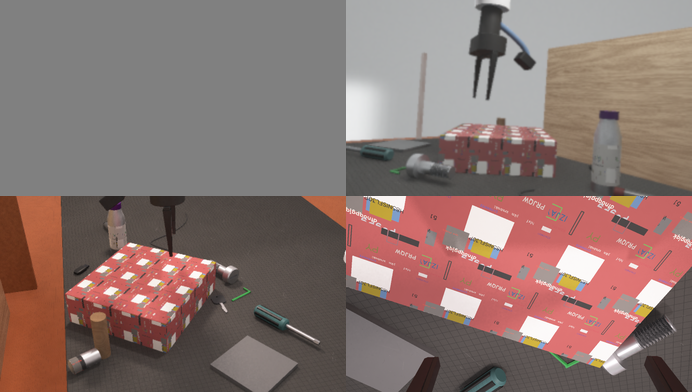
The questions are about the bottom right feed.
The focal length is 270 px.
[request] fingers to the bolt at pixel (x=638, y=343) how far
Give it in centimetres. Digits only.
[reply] 17.4
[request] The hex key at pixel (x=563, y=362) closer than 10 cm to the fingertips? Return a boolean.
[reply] False
